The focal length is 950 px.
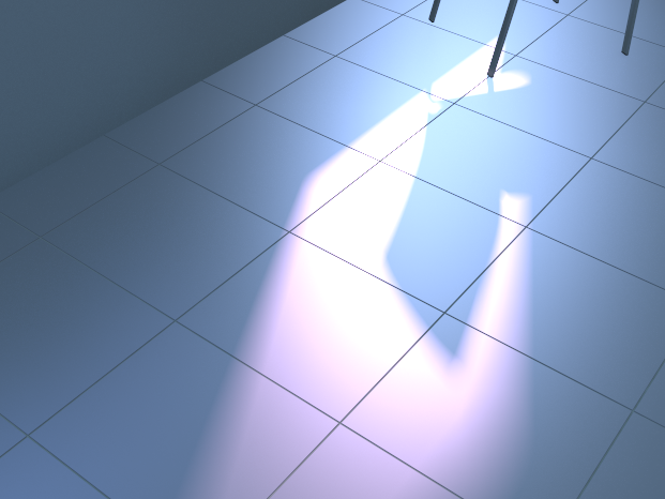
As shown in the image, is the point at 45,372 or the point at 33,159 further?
the point at 33,159

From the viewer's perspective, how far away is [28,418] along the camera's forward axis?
1.62 metres

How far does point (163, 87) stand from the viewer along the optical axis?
2395 millimetres

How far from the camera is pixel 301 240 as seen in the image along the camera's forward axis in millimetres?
2028

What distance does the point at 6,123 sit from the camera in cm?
202

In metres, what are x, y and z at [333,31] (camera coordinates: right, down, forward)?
(0.00, -0.64, 2.78)

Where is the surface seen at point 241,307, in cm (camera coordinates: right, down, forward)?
(-18, 11, 186)

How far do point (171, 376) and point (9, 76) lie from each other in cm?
75

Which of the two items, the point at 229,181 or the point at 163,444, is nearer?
the point at 163,444

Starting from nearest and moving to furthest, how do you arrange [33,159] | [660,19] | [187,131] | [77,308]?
1. [77,308]
2. [33,159]
3. [187,131]
4. [660,19]

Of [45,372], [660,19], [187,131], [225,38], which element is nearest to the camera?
[45,372]

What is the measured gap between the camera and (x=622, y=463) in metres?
1.63

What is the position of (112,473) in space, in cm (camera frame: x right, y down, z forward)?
(-35, 36, 155)

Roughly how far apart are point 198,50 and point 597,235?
1.11 m

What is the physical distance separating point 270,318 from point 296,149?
1.92ft

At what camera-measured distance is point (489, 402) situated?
171 cm

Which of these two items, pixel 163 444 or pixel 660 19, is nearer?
pixel 163 444

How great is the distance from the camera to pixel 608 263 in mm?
2028

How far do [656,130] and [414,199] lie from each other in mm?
737

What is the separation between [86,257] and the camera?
1.94m

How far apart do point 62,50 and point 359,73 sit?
0.86 meters

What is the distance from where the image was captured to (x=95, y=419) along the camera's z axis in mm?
1629

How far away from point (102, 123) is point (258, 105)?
41 cm
